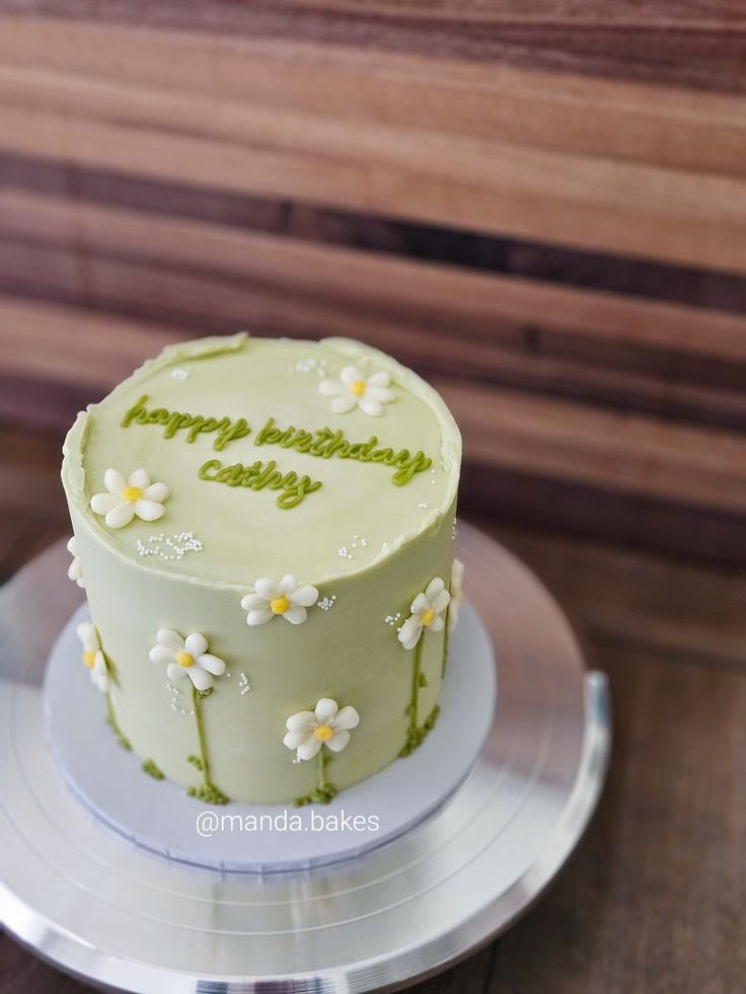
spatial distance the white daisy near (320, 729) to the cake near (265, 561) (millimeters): 79
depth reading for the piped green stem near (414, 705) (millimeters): 743
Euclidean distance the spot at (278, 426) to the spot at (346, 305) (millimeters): 229
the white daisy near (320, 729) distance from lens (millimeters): 699
